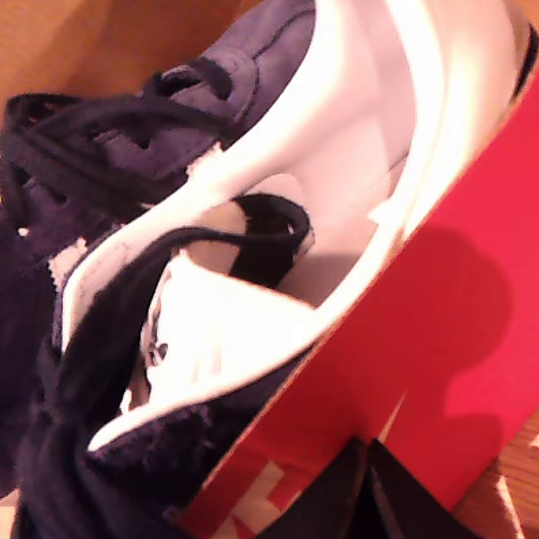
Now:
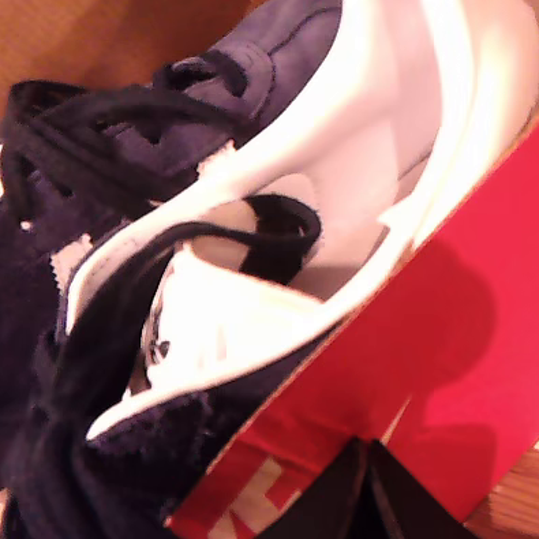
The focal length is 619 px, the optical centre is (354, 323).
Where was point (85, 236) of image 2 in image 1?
[80, 240]
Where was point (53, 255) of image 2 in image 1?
[51, 260]
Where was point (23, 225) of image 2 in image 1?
[21, 232]
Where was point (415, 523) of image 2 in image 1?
on the gripper
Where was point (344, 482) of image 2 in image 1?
on the gripper
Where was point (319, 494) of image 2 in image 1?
on the gripper
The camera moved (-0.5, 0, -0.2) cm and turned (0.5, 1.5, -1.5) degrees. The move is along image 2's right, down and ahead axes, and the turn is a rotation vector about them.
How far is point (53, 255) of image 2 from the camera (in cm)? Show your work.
In image 1: (51, 260)
Lens distortion: small
With the camera's turn undone = (51, 260) rotated by (-0.5, -1.5, 1.5) degrees = (33, 256)
Parallax in x = 33 - 53 = -20 px
Pixels from centre = 33 - 354 = -321 px
Depth = (focal length * move right - pixels from centre * move ahead) / parallax = (619 * (-0.5) - (-321) * (-0.2)) / (-20) = (-309.5 - 64.2) / (-20) = -373.7 / (-20) = 18.7 cm
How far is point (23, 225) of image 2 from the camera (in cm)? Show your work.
In image 1: (21, 232)
Lens distortion: small
With the camera's turn undone = (21, 232) rotated by (-0.5, -1.5, 1.5) degrees = (3, 227)
Parallax in x = 3 - 23 = -20 px
Pixels from centre = 3 - 354 = -351 px
Depth = (focal length * move right - pixels from centre * move ahead) / parallax = (619 * (-0.5) - (-351) * (-0.2)) / (-20) = (-309.5 - 70.2) / (-20) = -379.7 / (-20) = 19.0 cm
